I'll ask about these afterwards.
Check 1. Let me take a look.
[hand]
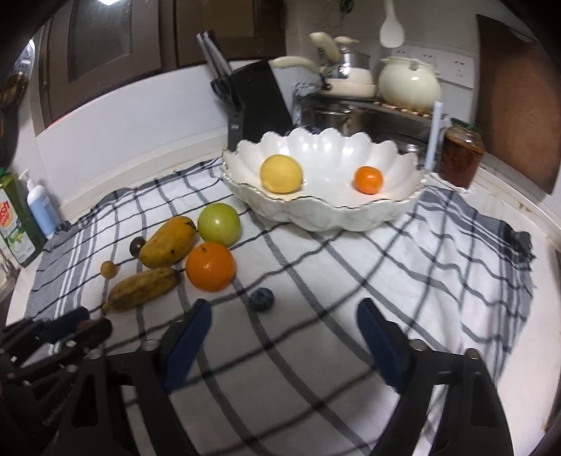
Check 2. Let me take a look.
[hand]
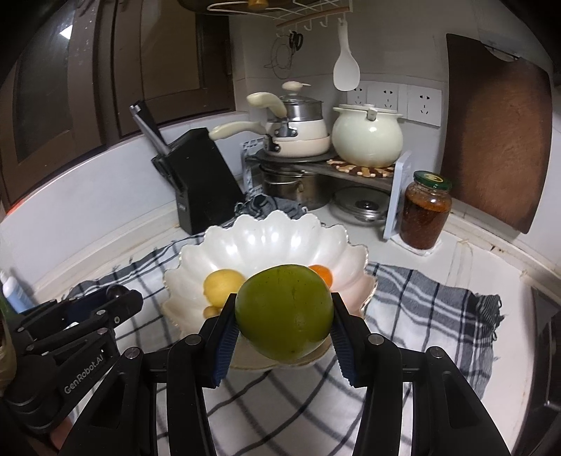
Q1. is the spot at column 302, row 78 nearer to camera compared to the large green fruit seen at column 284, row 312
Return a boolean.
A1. false

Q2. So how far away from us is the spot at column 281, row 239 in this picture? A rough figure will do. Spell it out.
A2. thirty-nine centimetres

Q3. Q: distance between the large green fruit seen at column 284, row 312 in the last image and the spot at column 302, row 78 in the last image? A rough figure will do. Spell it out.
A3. sixty-four centimetres

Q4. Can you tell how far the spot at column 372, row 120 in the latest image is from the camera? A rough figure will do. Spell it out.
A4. thirty-four centimetres

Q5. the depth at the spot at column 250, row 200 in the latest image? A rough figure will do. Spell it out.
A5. fifty-one centimetres

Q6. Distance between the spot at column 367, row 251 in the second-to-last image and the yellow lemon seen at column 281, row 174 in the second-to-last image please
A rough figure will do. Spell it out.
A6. fifteen centimetres

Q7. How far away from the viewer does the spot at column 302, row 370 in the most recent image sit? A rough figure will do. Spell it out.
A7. twenty-two centimetres

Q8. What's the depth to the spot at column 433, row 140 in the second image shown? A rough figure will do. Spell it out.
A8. thirty-seven centimetres

